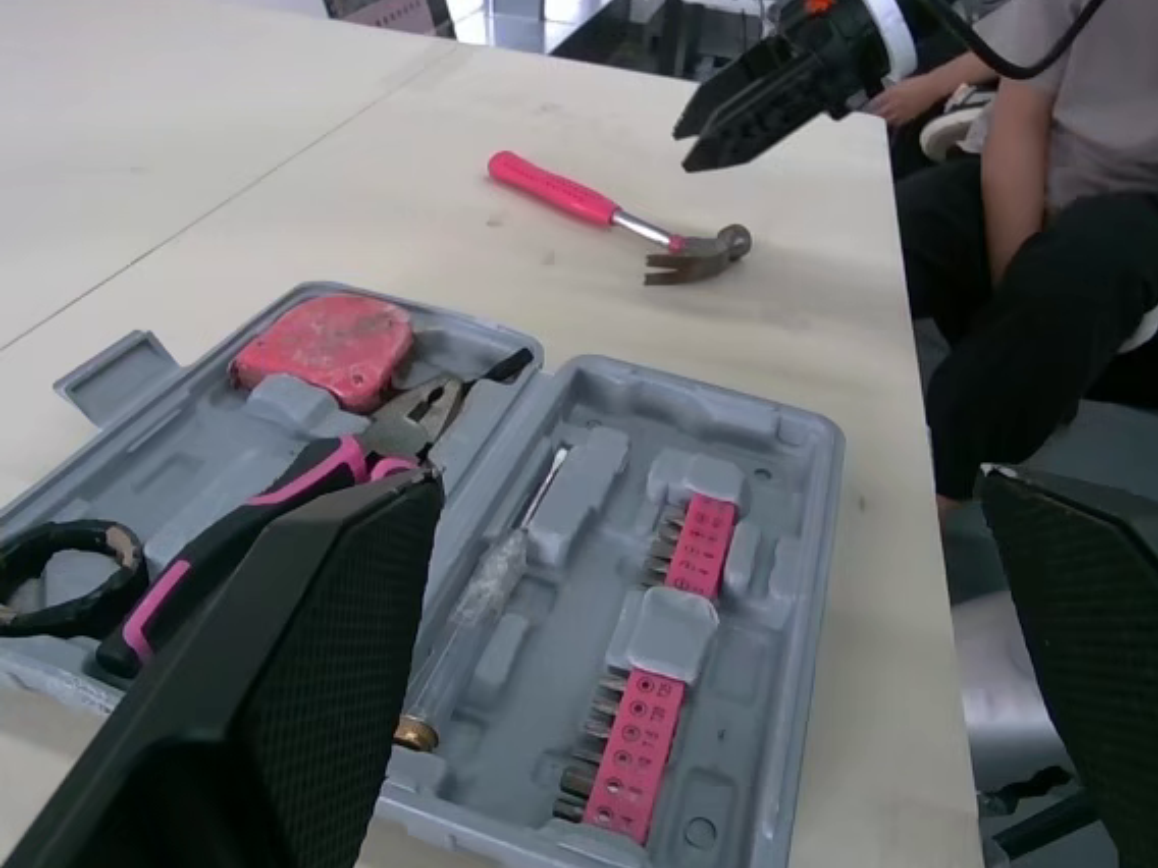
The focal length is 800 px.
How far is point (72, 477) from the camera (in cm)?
25.6
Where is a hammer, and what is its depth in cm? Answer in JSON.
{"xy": [690, 259], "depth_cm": 43.8}
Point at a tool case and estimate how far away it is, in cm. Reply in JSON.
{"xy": [188, 443], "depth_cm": 28.5}
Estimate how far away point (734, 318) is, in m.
0.420
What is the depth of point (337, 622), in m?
0.070
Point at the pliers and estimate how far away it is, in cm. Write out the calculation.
Location: (396, 443)
Opposite edges: (96, 652), (463, 381)
Size in the image = √((463 − 96)² + (652 − 381)²) = 456 px
Real size ≈ 15.3 cm
Depth = focal length × real size ÷ size in the image = 800 × 15.3 ÷ 456 = 26.8 cm
